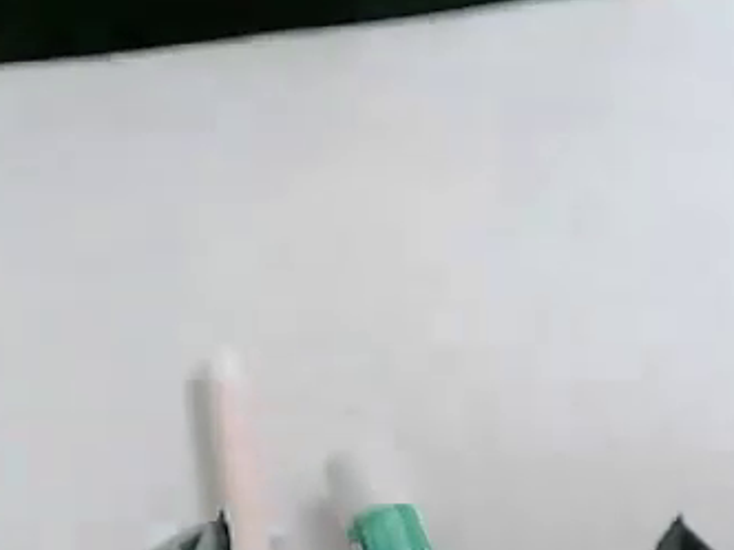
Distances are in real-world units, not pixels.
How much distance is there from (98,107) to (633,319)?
0.206 metres

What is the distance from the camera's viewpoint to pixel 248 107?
1.212ft

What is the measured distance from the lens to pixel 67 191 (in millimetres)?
344

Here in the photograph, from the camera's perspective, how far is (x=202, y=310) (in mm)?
309

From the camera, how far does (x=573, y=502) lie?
266mm

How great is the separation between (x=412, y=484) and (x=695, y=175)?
0.487 ft

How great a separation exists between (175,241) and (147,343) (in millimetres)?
42

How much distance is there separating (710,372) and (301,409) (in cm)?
11.6

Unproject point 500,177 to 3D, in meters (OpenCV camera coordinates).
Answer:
(0.045, -0.032, 0.343)

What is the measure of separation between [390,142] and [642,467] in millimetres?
145

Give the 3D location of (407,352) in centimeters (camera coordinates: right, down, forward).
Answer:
(1.2, 2.3, 29.8)

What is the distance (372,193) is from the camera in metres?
0.340

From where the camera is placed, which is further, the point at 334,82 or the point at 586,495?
the point at 334,82

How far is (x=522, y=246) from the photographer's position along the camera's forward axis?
12.73 inches

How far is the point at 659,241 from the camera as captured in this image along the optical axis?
1.059 ft

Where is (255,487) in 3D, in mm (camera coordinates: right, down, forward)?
(-31, 58, 269)

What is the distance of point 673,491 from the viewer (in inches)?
10.54

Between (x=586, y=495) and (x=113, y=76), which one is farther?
(x=113, y=76)

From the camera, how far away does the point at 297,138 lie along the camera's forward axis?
14.11 inches

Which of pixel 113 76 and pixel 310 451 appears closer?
pixel 310 451

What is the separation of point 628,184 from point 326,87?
4.51 inches
